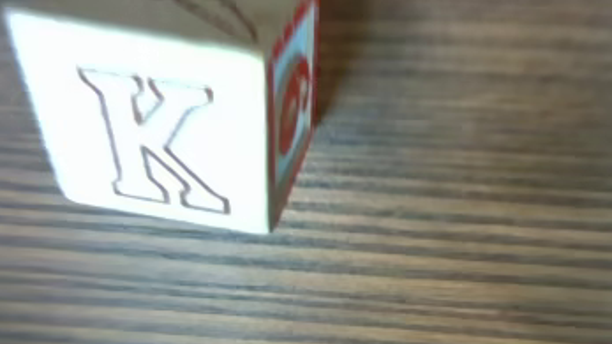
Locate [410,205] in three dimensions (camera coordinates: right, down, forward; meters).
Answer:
(0.020, 0.007, 0.110)

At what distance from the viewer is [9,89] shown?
0.116 meters

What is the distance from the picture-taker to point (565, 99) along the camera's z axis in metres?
0.089

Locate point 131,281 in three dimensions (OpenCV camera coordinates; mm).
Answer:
(-41, 26, 143)

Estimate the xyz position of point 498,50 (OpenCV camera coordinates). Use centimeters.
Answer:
(3.0, -1.9, 8.8)

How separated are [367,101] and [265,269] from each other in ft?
0.163

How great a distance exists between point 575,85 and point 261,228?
0.054m

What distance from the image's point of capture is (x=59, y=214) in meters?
0.134

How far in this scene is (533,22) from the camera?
0.084 meters

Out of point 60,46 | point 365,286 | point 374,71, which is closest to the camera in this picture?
point 60,46

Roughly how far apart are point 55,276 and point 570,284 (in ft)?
0.396

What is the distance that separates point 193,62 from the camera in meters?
0.069

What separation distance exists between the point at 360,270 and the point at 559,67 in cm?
6.0

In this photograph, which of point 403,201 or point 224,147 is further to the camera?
point 403,201

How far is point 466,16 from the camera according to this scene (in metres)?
0.086

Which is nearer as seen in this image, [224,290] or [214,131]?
[214,131]

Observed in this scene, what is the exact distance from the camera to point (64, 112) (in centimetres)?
7.7

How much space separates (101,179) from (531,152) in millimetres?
68

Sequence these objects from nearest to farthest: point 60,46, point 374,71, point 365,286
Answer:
1. point 60,46
2. point 374,71
3. point 365,286

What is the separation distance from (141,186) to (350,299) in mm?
64

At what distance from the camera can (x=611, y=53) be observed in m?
0.083

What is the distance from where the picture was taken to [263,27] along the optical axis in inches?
2.83

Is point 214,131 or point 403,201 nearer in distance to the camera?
point 214,131
